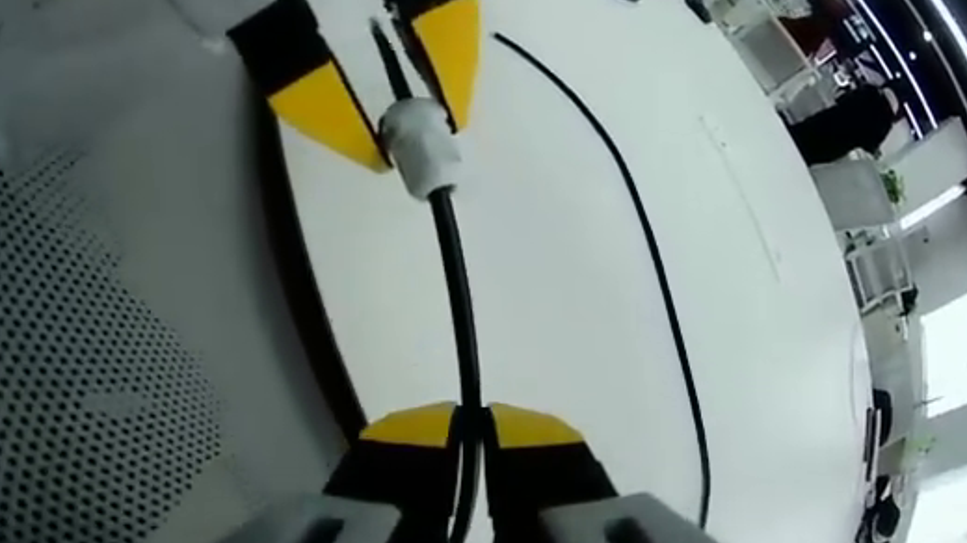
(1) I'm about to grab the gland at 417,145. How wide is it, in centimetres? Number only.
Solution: 2
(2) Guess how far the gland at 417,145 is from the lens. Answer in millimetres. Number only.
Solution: 106
